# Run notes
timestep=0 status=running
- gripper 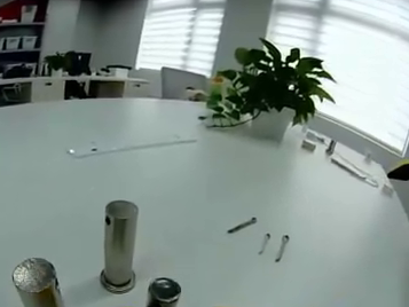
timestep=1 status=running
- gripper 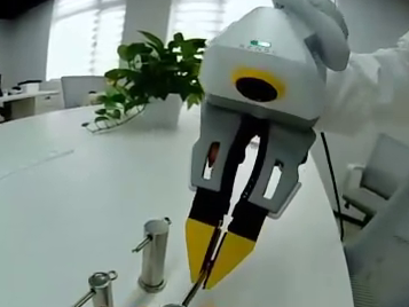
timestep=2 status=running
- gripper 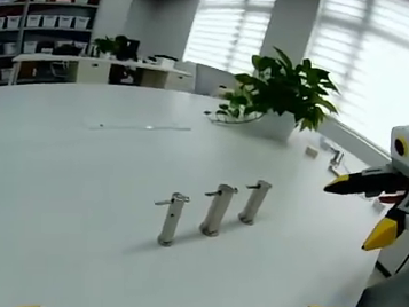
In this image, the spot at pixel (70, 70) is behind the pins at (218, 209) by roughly 2467mm.
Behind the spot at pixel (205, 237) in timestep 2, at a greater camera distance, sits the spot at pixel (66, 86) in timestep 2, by 576mm.
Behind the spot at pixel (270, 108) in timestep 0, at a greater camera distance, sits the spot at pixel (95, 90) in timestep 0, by 2562mm.
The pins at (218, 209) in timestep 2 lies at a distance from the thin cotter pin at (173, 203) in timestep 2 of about 69mm.
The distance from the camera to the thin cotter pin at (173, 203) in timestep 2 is 232mm.
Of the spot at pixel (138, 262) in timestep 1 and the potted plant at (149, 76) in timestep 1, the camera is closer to the spot at pixel (138, 262) in timestep 1.
